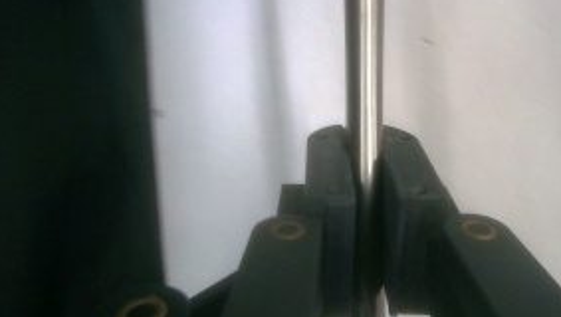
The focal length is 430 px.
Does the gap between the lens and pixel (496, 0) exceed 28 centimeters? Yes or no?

No.

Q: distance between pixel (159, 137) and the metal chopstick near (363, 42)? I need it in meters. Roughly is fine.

0.09

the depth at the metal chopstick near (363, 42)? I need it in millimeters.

86

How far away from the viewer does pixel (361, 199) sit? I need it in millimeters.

86

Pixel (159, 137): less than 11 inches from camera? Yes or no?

Yes.

